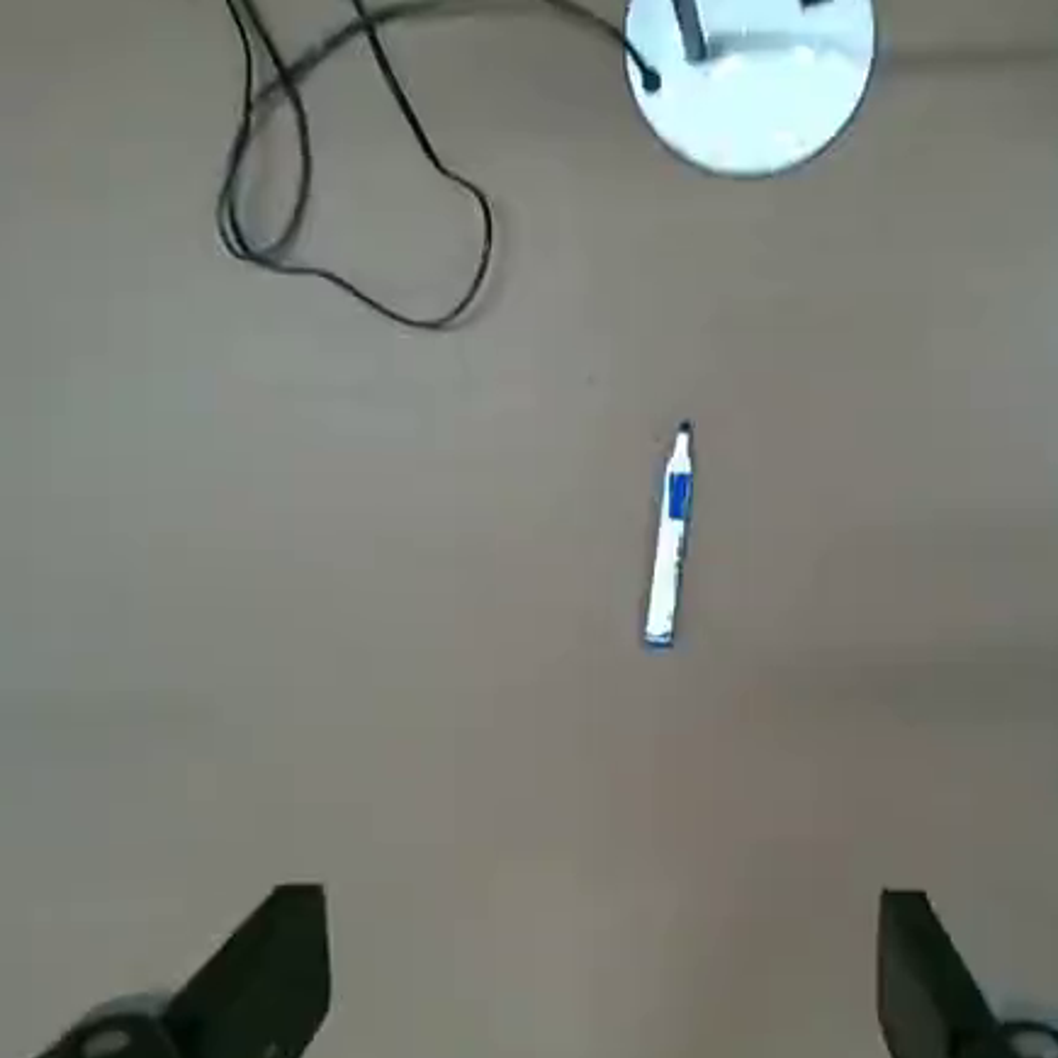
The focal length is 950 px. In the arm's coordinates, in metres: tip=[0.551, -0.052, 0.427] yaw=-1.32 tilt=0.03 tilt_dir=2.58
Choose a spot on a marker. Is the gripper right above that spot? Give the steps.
Marker: at (667, 538)
Where the gripper would land: (671, 577)
Error right in the picture ≈ -0.003 m
Error up in the picture ≈ 0.024 m
Picture right, in the arm's axes = (cos(yaw), sin(yaw)) = (cos(-1.32), sin(-1.32)) = (0.248, -0.969)
Picture up, in the arm's axes = (-sin(yaw), cos(yaw)) = (0.969, 0.248)
Move = error right × picture right + error up × picture up = -0.003 × (0.248, -0.969) + 0.024 × (0.969, 0.248) = (0.023, 0.009) m
New position = tip + move = (0.551, -0.052) + (0.023, 0.009) = (0.574, -0.043) m
Distance to move = √(0.023² + 0.009²) = 0.025 m
Lined up (within 0.02 m)? 0.025 ≥ 0.02, so no
